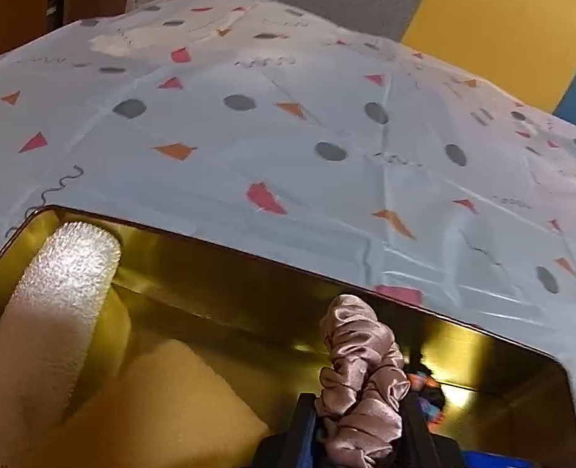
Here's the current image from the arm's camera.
> So how far away from us is the spot at pixel (x=415, y=410) in this picture?
9.4 cm
> Estimate how far from the lens the spot at pixel (x=108, y=261) is.
15.9 cm
> Tell me the distance from the viewpoint to the spot at pixel (x=45, y=321).
12.5 cm
